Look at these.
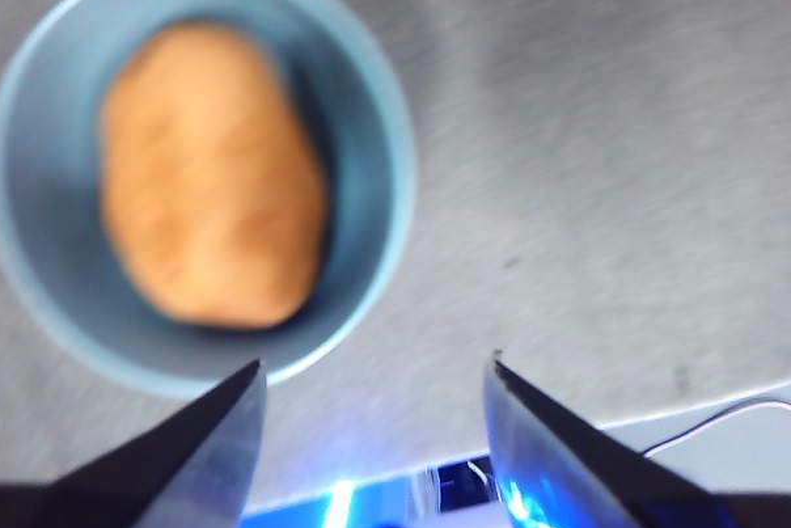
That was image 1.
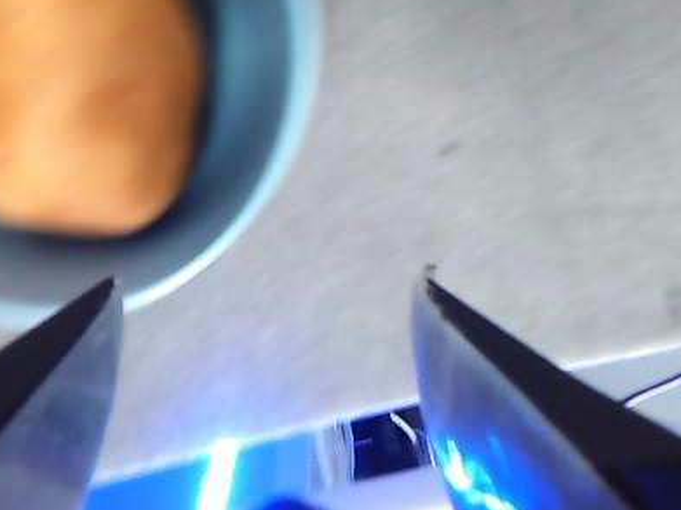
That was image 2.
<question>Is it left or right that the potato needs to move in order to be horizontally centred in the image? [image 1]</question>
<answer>Right.</answer>
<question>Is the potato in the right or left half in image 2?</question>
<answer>Left.</answer>
